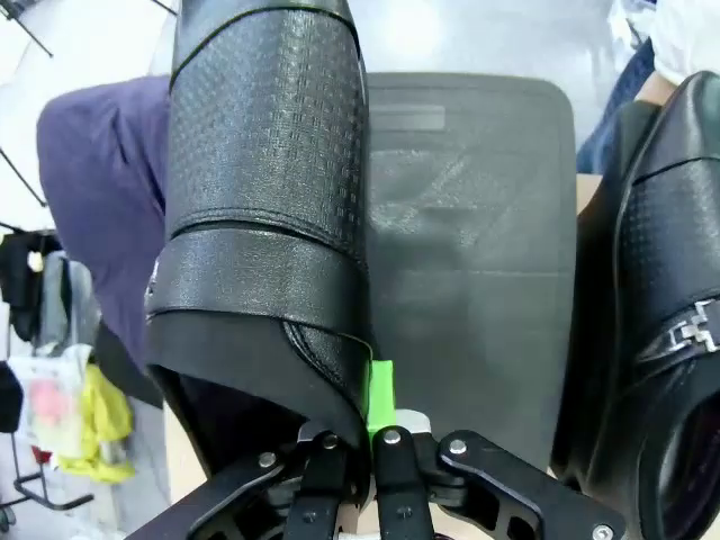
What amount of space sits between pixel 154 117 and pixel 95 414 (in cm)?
107.6

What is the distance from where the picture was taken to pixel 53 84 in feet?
4.692

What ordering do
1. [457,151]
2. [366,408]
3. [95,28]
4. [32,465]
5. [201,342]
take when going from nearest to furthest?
[201,342]
[366,408]
[457,151]
[32,465]
[95,28]

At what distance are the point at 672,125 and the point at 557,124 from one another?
68mm

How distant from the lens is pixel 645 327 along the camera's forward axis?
0.543ft

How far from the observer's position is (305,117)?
0.108m

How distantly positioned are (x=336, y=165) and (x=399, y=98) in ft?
0.388

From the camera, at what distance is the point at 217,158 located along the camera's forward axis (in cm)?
10.6

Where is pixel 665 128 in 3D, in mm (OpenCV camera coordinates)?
(164, -80, 168)

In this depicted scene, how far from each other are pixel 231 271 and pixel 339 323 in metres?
0.031

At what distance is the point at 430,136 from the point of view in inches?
8.14

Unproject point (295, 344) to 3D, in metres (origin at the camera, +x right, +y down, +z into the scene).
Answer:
(-0.016, 0.017, 0.099)

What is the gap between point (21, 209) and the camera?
1.362 meters

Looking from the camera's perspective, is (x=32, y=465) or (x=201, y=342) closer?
(x=201, y=342)

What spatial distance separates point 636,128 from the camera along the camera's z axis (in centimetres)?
18.7

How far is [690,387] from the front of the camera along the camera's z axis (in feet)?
0.417

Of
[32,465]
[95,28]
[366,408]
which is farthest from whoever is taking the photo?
[95,28]

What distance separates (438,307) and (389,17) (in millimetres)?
1311

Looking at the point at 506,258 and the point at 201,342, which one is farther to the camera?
the point at 506,258

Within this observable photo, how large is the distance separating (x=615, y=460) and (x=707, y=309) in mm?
88

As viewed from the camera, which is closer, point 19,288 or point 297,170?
point 297,170

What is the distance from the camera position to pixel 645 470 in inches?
5.42

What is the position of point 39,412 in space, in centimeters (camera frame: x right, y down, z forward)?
(-117.0, 49.2, 109.6)
